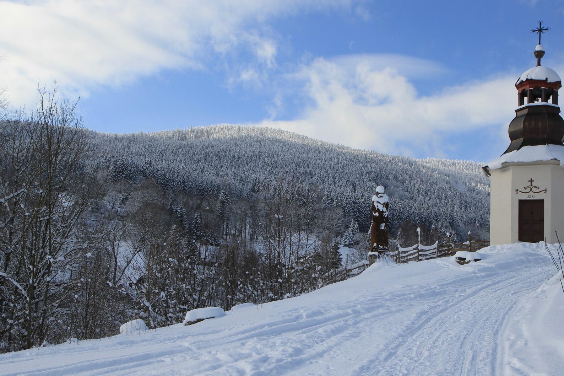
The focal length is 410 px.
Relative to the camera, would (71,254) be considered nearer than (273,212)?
Yes

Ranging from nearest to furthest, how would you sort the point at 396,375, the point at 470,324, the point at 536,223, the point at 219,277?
the point at 396,375, the point at 470,324, the point at 536,223, the point at 219,277

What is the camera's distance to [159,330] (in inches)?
320

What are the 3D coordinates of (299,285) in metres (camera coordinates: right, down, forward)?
(1.07, 6.07, 25.35)

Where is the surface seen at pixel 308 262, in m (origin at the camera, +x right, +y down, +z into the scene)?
(1.56, 4.57, 24.84)

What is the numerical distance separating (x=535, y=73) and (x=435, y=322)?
73.2 feet

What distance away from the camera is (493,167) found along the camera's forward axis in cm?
2410

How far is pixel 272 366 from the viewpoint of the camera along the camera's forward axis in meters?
4.69

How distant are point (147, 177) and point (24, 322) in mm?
55372

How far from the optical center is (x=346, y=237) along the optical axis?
184 ft

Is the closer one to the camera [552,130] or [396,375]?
[396,375]

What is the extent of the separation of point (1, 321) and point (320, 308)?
12178 mm

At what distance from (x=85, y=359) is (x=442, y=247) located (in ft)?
72.6

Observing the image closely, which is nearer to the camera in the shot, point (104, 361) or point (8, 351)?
point (104, 361)

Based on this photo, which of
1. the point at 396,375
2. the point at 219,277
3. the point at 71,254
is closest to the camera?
the point at 396,375

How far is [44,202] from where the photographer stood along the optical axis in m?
12.1

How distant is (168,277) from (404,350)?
20661mm

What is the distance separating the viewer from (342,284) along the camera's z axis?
14228mm

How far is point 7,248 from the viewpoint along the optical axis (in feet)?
44.1

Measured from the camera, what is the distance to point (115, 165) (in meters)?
56.4

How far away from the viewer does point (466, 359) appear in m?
5.00

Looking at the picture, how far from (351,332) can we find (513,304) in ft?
14.0

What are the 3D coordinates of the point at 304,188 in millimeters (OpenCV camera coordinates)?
(2166, 104, 39885)
